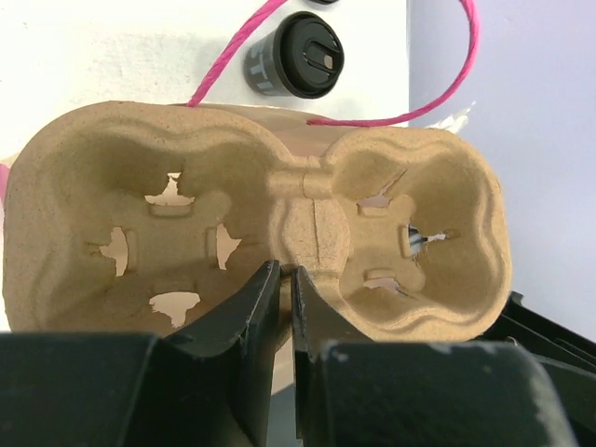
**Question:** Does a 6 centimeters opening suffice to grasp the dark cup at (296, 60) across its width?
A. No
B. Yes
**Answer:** A

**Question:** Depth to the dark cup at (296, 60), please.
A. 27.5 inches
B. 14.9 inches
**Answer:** B

